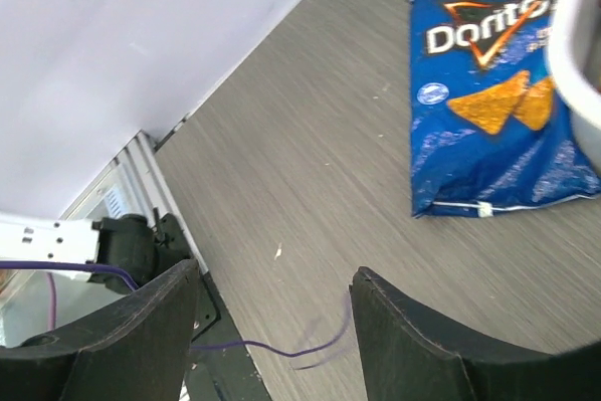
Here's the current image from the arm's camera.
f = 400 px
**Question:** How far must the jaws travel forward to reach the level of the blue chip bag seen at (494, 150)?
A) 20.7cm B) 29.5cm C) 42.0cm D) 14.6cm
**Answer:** A

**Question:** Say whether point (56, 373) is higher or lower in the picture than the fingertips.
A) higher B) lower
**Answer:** B

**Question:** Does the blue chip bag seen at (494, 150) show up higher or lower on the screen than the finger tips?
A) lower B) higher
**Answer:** B

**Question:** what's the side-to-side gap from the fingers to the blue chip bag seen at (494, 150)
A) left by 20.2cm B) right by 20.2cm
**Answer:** B

